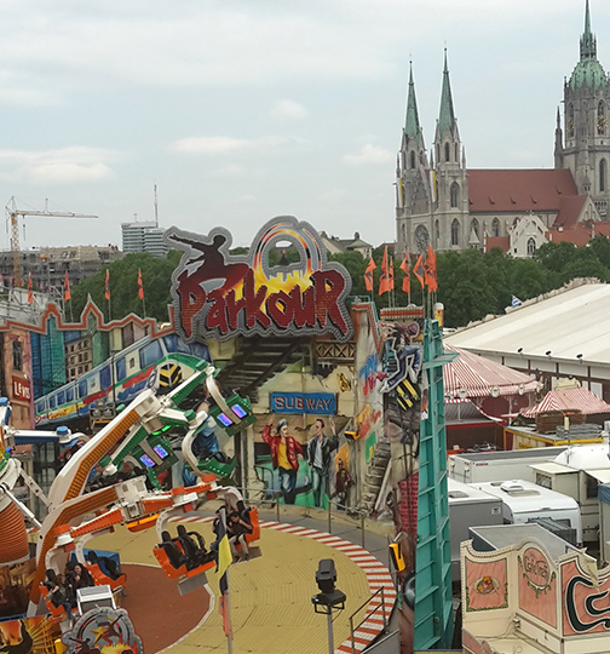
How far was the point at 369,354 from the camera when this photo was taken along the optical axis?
2720 centimetres

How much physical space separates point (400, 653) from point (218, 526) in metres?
4.85

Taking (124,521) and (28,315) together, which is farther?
(28,315)

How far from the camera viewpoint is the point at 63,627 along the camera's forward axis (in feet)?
59.1

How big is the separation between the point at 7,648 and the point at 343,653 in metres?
6.66

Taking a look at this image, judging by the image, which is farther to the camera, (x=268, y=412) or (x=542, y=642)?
(x=268, y=412)

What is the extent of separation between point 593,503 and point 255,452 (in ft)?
34.0

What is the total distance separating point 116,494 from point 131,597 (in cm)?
408

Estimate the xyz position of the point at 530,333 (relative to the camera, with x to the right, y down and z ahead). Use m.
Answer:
(12.87, 0.38, 54.01)

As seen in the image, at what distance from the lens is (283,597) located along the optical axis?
21.8 meters

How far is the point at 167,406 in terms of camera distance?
819 inches

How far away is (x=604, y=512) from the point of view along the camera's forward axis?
74.0 ft

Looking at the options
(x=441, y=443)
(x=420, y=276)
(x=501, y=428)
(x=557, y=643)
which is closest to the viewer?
(x=557, y=643)

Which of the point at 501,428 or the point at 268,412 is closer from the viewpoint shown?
the point at 268,412

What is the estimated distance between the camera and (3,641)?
18696mm

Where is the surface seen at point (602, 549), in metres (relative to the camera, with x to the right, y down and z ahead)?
(7.00, 5.23, 22.08)

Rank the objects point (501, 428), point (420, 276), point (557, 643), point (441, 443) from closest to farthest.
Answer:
point (557, 643)
point (441, 443)
point (420, 276)
point (501, 428)

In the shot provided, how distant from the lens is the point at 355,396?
27753 millimetres

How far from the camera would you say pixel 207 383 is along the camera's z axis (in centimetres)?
2234

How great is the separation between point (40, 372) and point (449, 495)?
13.7 meters

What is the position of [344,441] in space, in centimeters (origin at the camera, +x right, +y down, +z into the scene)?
(117, 340, 2812)

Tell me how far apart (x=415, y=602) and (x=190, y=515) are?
1439cm

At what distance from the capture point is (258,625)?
65.8 feet
